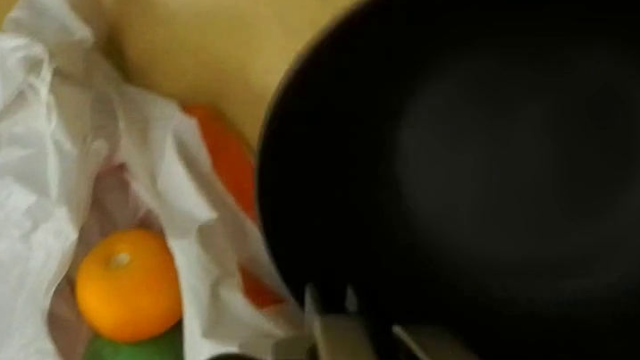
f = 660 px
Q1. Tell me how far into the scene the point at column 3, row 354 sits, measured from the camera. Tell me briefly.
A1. The point at column 3, row 354 sits about 388 mm away.

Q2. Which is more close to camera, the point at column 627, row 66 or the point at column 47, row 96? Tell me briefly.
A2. I'd say the point at column 627, row 66.

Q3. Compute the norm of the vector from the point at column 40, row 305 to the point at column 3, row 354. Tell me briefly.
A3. My estimate is 41 mm.

